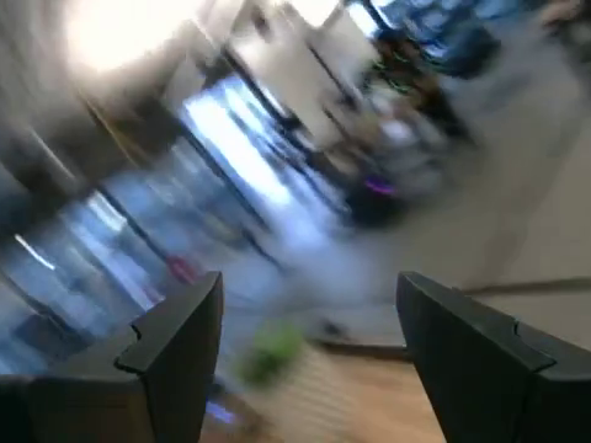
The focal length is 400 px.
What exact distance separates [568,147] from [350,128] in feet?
5.520

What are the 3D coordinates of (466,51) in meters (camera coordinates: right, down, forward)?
(1.386, -1.387, 3.281)

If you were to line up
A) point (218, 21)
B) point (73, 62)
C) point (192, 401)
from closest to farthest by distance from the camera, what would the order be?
point (192, 401) < point (73, 62) < point (218, 21)

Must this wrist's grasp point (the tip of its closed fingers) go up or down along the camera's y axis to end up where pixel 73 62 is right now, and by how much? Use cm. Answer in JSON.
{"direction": "up", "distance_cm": 123.2}

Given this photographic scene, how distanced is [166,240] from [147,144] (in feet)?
2.937

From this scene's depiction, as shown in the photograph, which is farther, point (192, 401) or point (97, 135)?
point (97, 135)

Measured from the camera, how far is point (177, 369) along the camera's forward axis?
6.8cm

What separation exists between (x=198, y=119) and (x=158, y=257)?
1.317 metres

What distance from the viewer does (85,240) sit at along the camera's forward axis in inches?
138.60

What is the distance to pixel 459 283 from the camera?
6.981 feet

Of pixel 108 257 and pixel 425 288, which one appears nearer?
pixel 425 288

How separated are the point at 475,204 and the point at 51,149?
3399 millimetres

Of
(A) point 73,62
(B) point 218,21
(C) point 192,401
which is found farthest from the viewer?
(B) point 218,21

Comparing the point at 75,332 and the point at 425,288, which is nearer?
the point at 425,288

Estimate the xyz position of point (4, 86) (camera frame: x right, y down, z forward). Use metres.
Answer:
(-2.119, -0.981, 2.820)

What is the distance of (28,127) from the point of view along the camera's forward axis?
3.143 m

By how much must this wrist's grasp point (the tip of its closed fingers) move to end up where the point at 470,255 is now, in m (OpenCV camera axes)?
(0.962, 0.169, 2.137)

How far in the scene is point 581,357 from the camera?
65mm

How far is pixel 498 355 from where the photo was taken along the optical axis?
0.068 meters

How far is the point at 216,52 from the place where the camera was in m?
3.546

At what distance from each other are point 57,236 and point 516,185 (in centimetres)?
361.7

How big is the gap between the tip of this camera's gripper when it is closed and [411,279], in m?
0.024

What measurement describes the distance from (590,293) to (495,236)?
679 mm

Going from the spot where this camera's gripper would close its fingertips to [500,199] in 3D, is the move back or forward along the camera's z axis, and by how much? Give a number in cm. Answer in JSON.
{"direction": "forward", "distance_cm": 237.9}

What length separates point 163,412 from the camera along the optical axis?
0.062m

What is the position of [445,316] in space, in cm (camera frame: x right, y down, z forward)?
(3.1, 2.0, 8.4)

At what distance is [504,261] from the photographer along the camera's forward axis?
2.039 m
